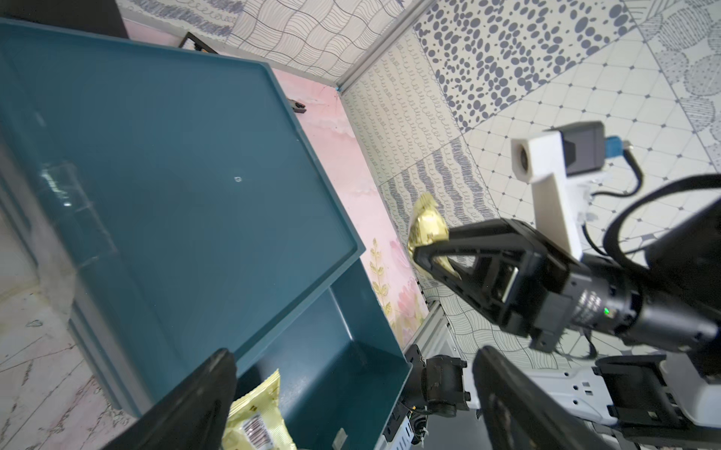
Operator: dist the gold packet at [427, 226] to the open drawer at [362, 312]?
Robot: Approx. 5.2 inches
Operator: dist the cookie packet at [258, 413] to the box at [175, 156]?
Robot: Approx. 7.1 inches
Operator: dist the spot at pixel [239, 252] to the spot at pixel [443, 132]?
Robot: Approx. 26.6 inches
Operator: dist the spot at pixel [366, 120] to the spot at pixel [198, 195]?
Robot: Approx. 29.9 inches
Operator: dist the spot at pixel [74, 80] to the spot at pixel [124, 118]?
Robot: Approx. 1.0 inches
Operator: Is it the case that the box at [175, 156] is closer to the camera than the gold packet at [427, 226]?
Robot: Yes
